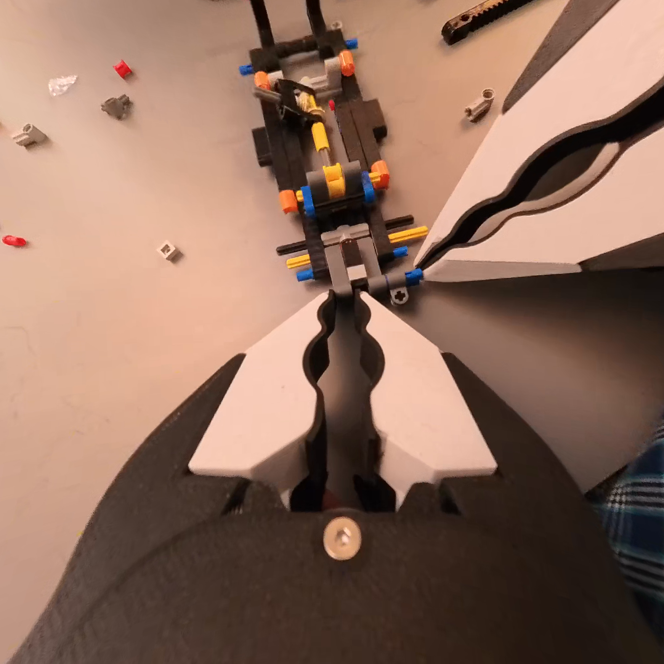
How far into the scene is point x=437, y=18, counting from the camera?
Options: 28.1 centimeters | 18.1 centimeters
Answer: 18.1 centimeters
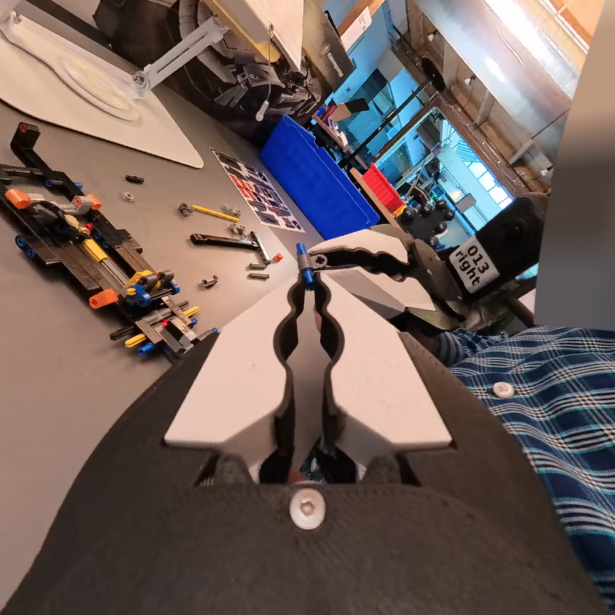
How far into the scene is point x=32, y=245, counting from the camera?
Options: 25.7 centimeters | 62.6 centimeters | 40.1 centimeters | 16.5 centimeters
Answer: 16.5 centimeters
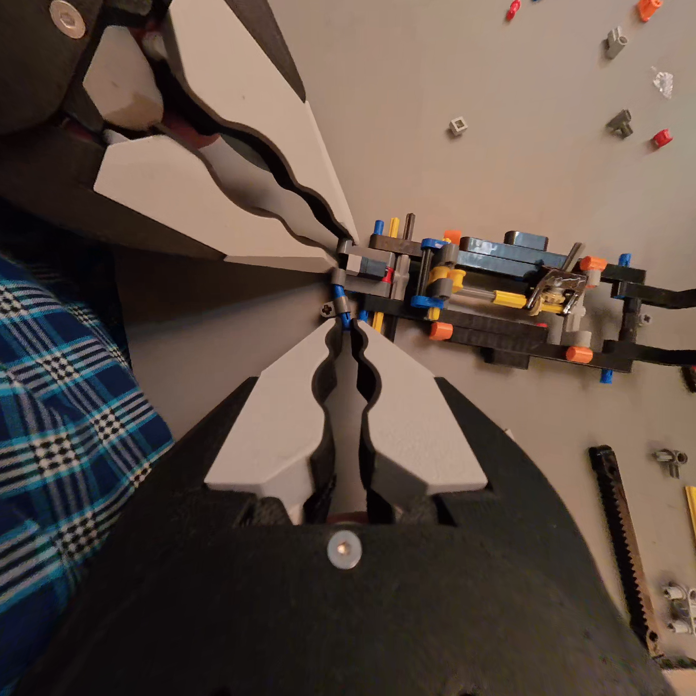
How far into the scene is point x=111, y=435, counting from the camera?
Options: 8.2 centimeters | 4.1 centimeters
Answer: 8.2 centimeters
